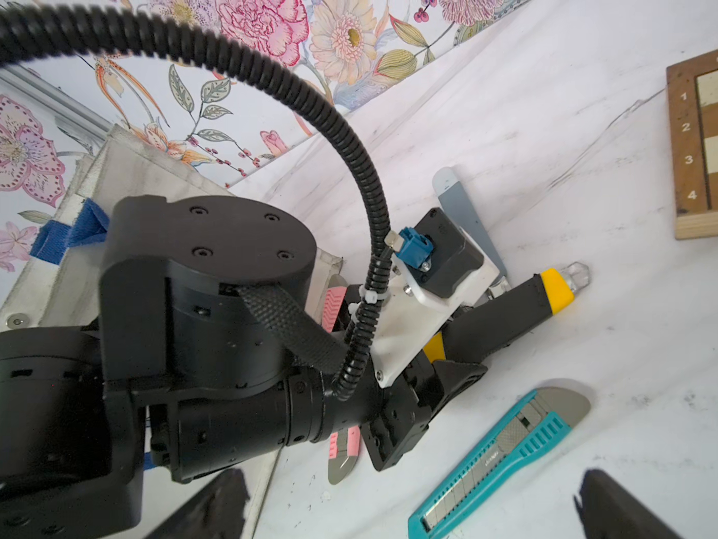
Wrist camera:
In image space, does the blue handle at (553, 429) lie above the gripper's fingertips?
Yes

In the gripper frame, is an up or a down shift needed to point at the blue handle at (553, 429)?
Down

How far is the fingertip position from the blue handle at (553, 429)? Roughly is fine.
Approx. 0.17 metres

